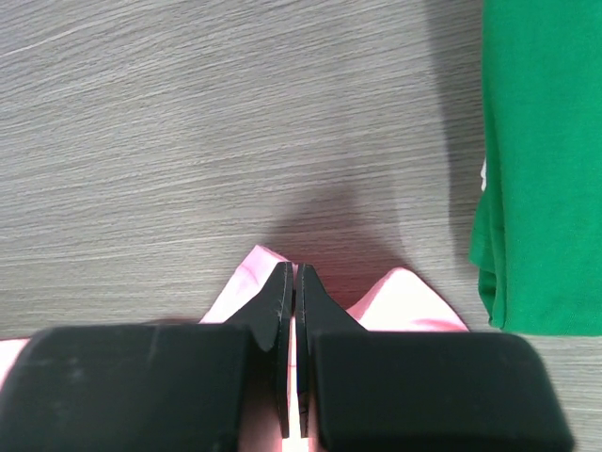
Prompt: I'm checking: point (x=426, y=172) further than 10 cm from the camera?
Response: Yep

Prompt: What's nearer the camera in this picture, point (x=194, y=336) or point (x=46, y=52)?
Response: Point (x=194, y=336)

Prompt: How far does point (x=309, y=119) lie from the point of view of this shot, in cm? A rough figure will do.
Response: 23 cm

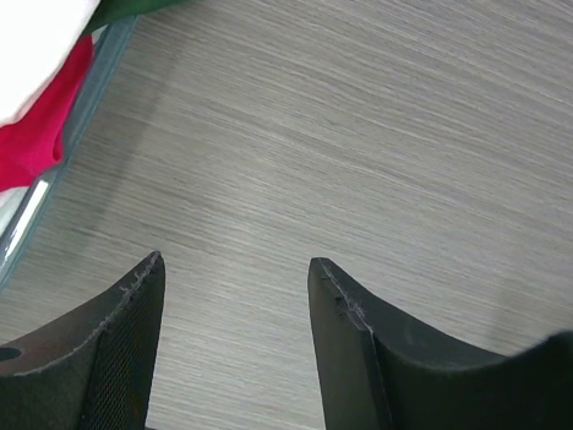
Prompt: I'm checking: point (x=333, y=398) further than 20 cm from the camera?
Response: Nope

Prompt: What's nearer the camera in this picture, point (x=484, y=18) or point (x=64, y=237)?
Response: Point (x=64, y=237)

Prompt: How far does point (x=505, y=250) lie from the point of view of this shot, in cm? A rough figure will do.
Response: 39 cm

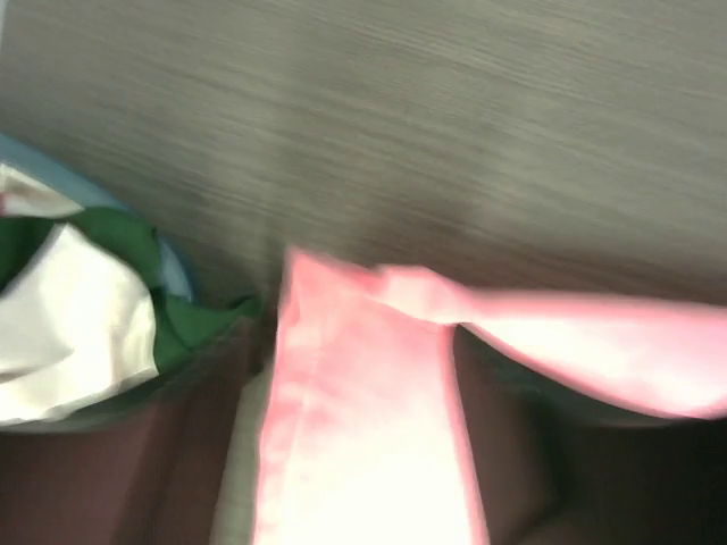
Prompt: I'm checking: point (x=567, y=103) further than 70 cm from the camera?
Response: Nope

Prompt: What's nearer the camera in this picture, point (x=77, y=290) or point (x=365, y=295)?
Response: Point (x=77, y=290)

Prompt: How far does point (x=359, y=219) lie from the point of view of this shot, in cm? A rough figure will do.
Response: 30 cm

